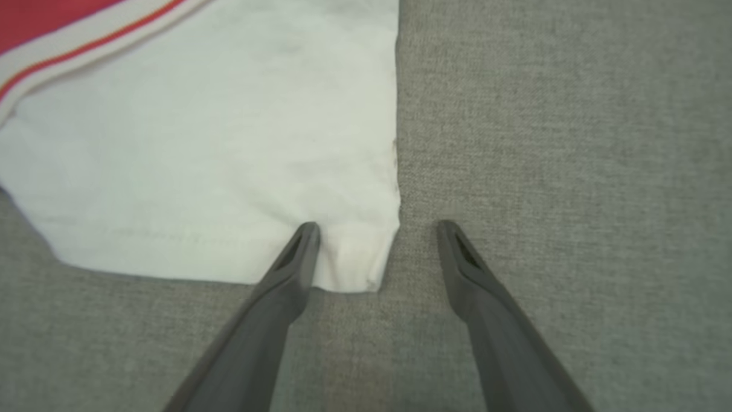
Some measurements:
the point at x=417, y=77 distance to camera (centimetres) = 10.5
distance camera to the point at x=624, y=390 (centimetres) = 7.9
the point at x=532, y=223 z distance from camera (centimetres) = 9.1
